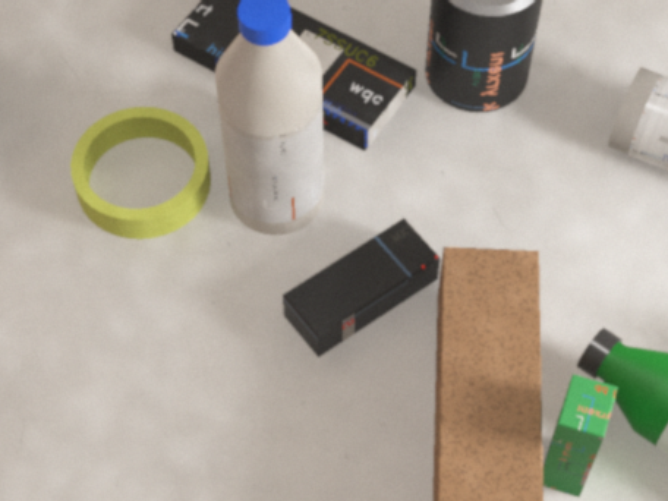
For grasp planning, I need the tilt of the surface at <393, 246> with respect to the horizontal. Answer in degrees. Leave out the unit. 0
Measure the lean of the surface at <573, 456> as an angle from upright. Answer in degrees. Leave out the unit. 0
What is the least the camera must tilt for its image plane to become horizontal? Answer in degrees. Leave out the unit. 32
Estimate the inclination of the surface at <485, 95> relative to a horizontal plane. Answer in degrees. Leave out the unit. 90
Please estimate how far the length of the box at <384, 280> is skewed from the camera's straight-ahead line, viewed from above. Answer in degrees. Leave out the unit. 54
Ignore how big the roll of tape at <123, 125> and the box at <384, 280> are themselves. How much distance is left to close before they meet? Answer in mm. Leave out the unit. 99
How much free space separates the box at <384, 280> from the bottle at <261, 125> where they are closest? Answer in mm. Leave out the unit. 48
